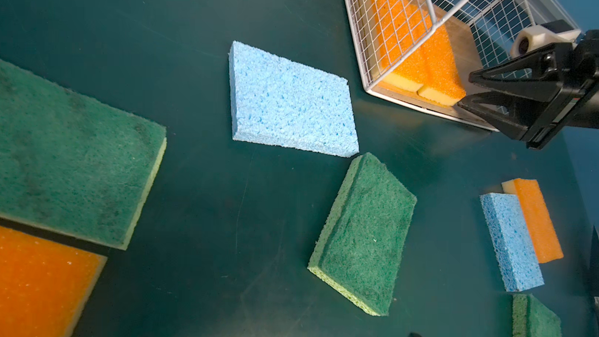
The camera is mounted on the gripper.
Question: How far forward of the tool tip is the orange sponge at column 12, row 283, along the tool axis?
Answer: 1.6 centimeters.

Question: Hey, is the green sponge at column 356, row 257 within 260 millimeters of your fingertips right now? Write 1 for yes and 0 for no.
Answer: 1

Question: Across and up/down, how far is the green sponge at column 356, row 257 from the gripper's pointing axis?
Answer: Right by 5.8 centimeters, down by 3.8 centimeters.

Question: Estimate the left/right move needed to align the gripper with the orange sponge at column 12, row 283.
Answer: Left by 11.5 centimeters.

